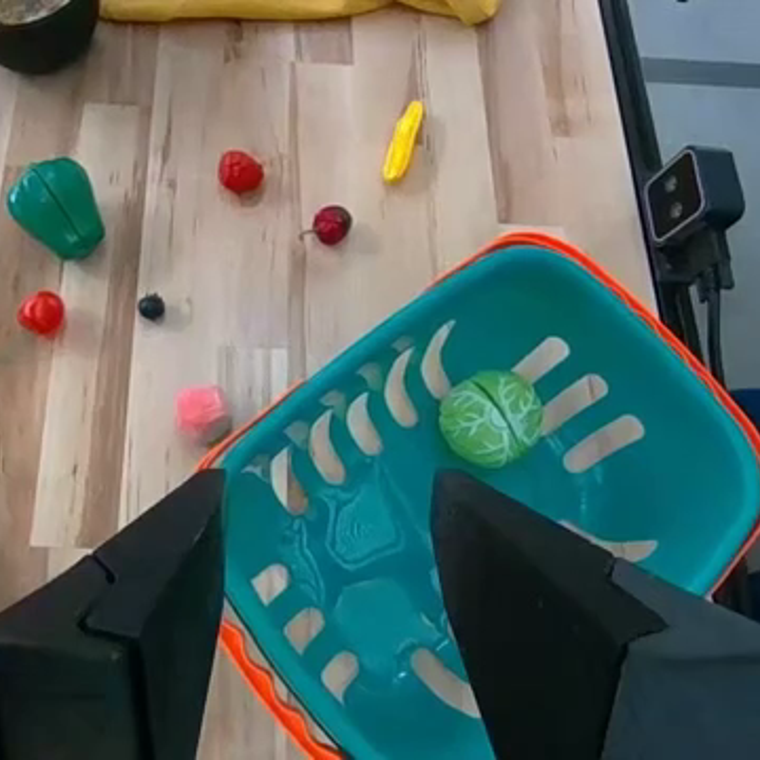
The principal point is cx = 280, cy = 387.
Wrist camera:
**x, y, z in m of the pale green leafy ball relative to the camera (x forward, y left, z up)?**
(0.356, -0.111, -0.009)

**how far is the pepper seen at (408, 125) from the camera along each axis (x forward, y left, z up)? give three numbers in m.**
(0.433, -0.082, 0.165)

